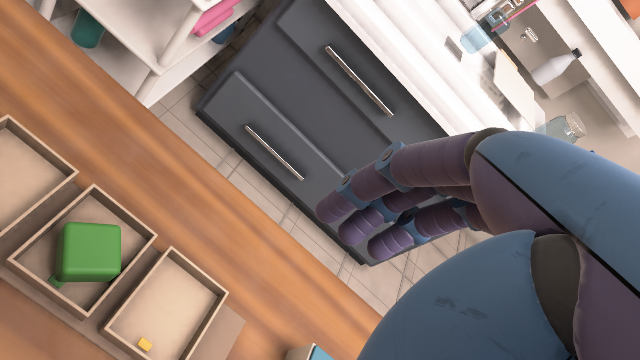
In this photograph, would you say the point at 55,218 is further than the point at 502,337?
Yes

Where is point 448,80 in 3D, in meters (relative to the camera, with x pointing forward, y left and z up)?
(1.173, -0.340, 0.263)

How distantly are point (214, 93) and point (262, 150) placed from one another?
0.243 meters

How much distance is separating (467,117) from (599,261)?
1.166 meters

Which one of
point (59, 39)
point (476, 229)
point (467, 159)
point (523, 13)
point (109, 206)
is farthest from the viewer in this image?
point (523, 13)

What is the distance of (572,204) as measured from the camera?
8.4cm

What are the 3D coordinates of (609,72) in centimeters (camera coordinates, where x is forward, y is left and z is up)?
(152.4, -99.6, 37.0)

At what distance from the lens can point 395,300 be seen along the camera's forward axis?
181.1cm

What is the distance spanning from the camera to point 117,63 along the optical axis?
3.991 feet

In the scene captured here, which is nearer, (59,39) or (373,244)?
(373,244)

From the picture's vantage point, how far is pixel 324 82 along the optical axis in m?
1.286

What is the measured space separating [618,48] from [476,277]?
1.704 metres

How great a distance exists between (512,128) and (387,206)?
1.119 meters

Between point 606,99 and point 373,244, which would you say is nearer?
point 373,244

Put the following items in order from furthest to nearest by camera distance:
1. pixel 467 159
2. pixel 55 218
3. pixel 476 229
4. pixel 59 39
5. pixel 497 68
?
pixel 497 68 → pixel 59 39 → pixel 55 218 → pixel 476 229 → pixel 467 159

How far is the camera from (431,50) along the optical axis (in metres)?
1.139

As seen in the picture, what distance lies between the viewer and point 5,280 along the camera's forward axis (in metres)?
0.346

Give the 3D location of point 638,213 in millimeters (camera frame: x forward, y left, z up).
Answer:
(74, -53, -6)

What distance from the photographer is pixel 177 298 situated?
423 mm

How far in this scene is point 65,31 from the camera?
1.157 m

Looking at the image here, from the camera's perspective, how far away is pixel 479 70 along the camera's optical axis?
54.97 inches

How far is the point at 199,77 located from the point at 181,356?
140.8 centimetres

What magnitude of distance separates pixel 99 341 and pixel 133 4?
915mm
